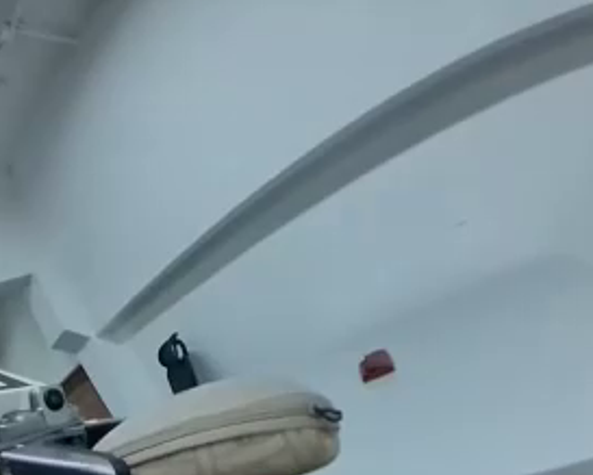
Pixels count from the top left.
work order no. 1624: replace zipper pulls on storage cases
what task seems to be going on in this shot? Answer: it's not clear from this one frame, since nothing is plainly being handled.
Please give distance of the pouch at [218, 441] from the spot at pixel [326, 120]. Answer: Close to 122 centimetres.
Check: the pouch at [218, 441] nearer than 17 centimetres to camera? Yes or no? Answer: yes
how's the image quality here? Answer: it's pretty soft and blurry, with a cool bluish tint.
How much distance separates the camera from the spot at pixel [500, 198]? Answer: Somewhere near 115 centimetres.
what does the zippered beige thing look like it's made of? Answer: it looks like it's made of fabric.
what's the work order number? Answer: no. 1624
